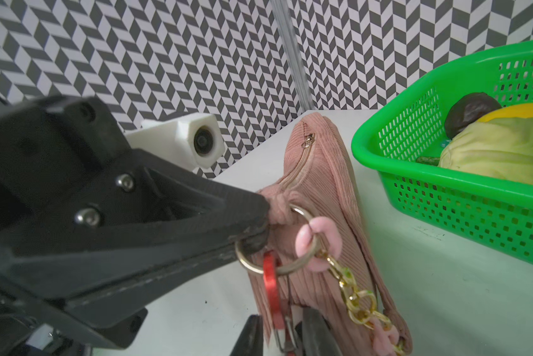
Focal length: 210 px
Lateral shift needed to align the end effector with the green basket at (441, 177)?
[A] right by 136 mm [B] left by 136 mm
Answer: [A] right by 136 mm
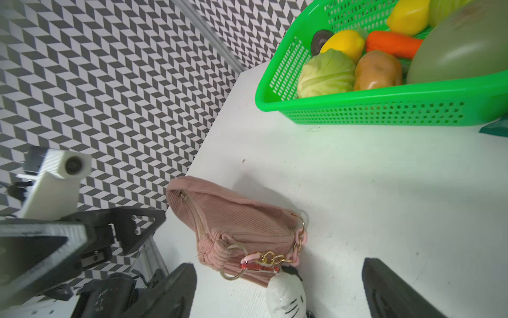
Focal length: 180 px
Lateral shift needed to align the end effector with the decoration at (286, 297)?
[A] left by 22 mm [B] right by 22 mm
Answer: [B] right by 22 mm
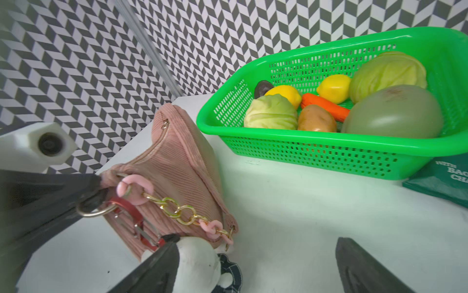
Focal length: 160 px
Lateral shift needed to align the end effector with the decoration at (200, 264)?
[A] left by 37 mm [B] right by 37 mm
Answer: [A] left by 37 mm
